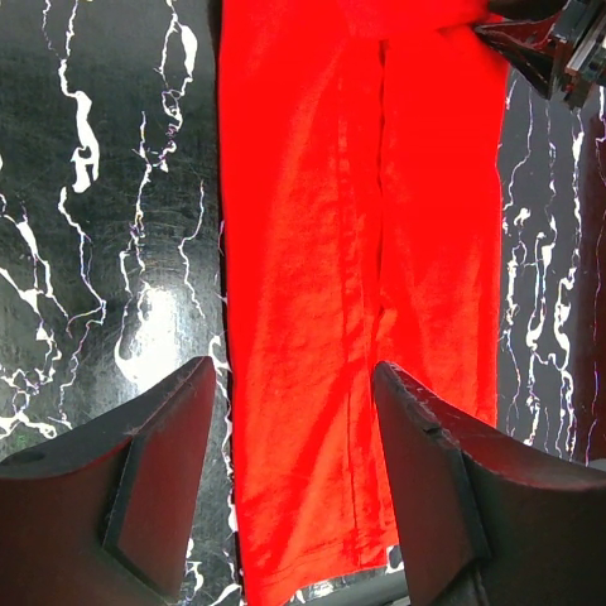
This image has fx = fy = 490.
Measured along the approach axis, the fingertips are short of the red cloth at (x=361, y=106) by 23.7 cm.
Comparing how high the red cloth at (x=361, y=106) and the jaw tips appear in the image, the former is higher.
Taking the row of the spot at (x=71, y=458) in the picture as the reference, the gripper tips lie above it.
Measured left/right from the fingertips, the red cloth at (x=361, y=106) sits 4.2 cm to the right.
